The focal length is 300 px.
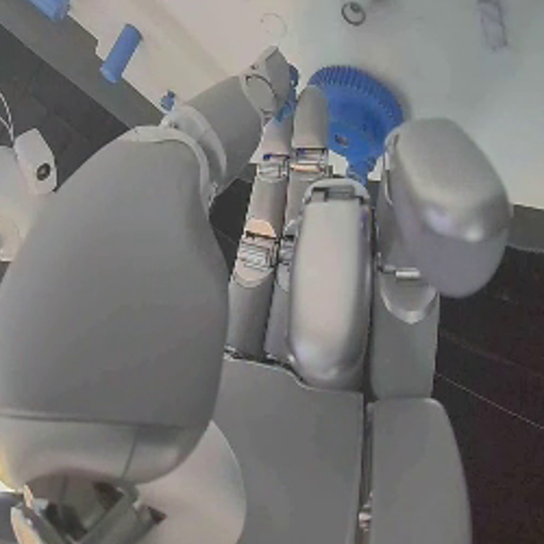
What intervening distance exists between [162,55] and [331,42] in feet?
0.465

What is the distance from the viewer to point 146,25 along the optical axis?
0.161 meters

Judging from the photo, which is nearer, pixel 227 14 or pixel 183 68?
pixel 227 14

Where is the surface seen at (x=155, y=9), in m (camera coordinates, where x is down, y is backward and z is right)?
(-0.136, -0.148, -0.072)

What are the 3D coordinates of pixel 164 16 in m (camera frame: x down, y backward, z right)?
(-0.132, -0.151, -0.067)

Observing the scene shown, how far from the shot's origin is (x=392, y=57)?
0.378 feet

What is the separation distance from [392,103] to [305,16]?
0.186 feet

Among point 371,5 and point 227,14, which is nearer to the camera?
point 371,5

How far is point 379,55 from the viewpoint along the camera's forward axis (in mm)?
118

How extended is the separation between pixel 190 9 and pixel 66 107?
1.012m

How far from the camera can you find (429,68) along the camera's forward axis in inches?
4.34

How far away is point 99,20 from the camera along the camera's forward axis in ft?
0.636

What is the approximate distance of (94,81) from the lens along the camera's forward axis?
1.403 feet

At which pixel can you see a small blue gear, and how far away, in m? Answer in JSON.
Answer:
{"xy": [349, 109], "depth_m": 0.144}

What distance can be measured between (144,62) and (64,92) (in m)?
0.920

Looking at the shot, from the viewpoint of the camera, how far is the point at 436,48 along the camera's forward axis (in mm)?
100

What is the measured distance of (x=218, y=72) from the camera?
0.621ft

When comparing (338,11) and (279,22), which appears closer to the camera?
(338,11)
